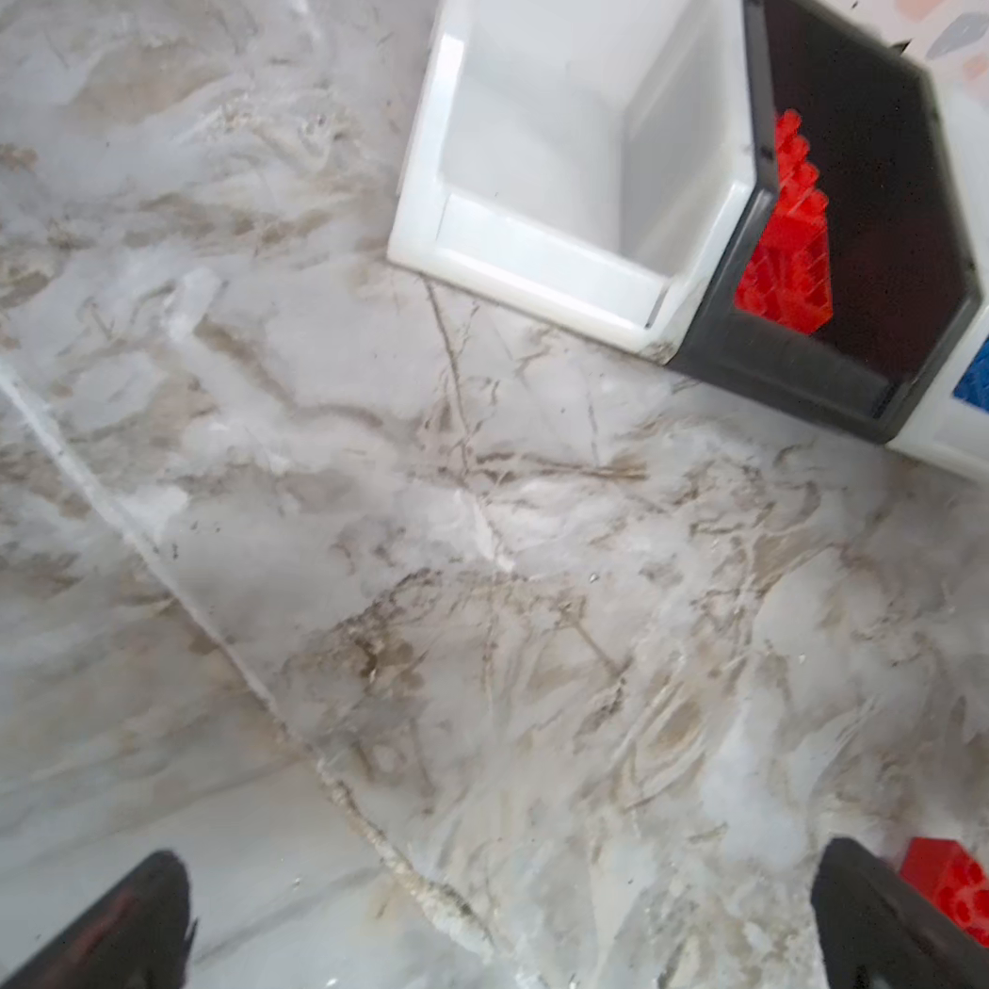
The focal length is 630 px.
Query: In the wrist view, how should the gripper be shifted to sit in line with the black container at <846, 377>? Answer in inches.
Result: 6.2 inches to the right and 0.7 inches up
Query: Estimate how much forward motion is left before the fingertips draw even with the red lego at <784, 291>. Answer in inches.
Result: 10.1 inches
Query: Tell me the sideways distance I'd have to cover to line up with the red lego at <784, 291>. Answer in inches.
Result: 5.6 inches to the right
